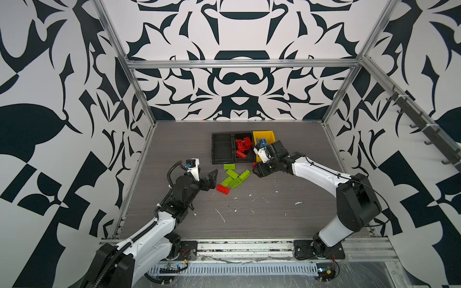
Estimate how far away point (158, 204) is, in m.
0.65
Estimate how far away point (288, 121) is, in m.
1.29
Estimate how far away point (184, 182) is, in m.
0.64
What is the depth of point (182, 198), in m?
0.64
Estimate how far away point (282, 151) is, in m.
0.72
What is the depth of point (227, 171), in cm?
97.6
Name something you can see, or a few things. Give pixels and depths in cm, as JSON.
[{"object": "green lego long", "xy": [227, 181], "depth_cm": 95.3}, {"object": "green lego 2x4", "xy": [234, 175], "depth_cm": 96.6}, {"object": "green lego upside down", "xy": [234, 183], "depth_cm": 92.9}, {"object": "red lego small", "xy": [225, 190], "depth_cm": 91.4}, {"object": "green lego flat top", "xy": [226, 167], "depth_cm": 101.4}]
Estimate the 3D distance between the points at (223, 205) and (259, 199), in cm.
17.8
